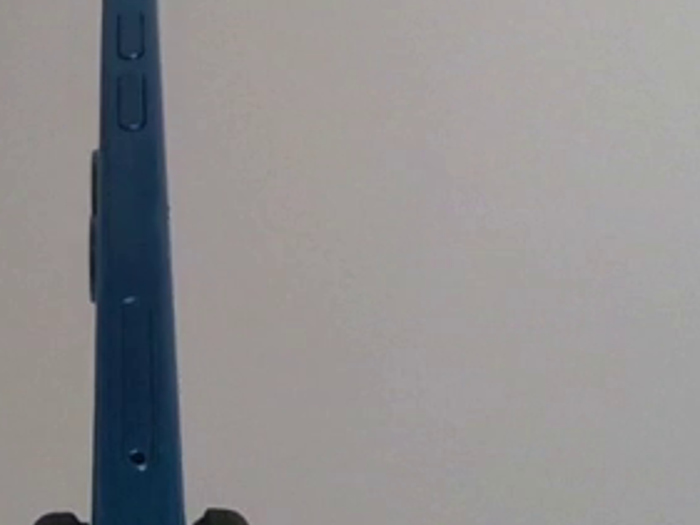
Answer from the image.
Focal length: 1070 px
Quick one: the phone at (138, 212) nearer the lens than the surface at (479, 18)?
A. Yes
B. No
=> A
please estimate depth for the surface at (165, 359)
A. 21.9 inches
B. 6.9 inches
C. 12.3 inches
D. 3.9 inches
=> D
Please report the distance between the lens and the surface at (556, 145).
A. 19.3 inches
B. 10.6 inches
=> A
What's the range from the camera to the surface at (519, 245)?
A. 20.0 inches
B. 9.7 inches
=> A
